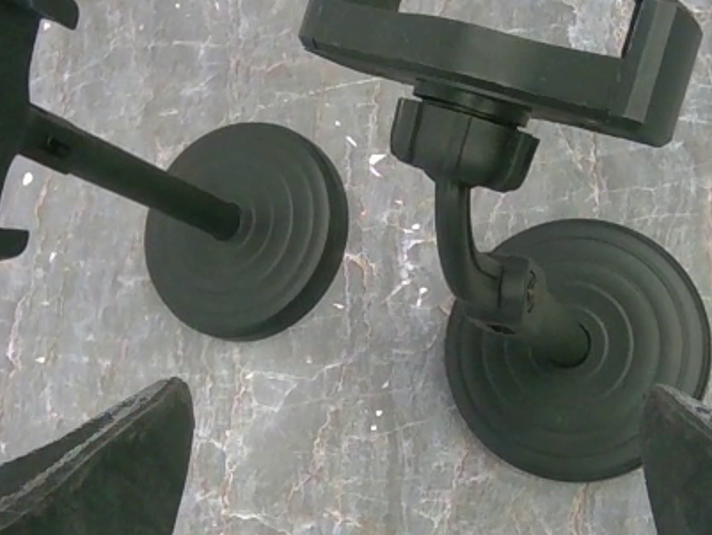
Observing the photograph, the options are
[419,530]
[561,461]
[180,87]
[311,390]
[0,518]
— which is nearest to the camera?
[0,518]

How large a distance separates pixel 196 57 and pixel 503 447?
276 millimetres

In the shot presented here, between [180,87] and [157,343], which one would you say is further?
[180,87]

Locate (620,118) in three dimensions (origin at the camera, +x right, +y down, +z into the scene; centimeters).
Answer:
(4.6, -2.6, 13.0)

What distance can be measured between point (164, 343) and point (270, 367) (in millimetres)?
66

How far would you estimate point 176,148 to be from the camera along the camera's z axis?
439 millimetres

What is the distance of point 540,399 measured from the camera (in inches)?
12.40

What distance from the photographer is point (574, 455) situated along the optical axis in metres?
0.306

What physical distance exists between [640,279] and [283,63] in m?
0.223

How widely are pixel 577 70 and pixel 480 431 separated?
0.726 ft

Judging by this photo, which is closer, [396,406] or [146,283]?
[396,406]

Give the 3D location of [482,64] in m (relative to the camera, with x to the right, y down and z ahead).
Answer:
(0.023, -0.036, 0.138)

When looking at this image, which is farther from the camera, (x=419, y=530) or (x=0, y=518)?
(x=419, y=530)

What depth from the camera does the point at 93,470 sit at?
0.107 m

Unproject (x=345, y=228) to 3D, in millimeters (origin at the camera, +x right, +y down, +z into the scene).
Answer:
(-4, -19, 382)

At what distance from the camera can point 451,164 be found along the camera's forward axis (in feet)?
0.477

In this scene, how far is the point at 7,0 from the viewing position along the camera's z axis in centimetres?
21.5

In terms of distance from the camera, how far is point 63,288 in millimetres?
451

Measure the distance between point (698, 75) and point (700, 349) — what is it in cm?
12.2

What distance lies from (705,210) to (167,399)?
0.259 m

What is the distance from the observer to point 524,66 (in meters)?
0.136

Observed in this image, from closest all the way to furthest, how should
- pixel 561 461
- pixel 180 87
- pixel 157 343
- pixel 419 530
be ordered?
1. pixel 561 461
2. pixel 419 530
3. pixel 157 343
4. pixel 180 87

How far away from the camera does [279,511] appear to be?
0.368 metres
